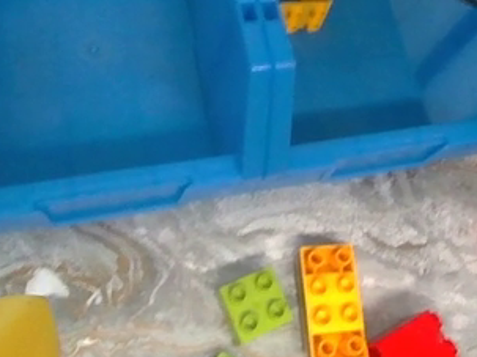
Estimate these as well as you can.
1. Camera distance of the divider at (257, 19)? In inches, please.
About 11.7 inches
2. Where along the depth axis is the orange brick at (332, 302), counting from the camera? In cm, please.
About 34.2 centimetres
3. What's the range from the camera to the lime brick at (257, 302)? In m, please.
About 0.333 metres
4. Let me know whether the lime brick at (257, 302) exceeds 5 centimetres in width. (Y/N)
N
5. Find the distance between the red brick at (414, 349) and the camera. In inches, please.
About 13.0 inches
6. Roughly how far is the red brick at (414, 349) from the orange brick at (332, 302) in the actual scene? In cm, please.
About 5.0 centimetres
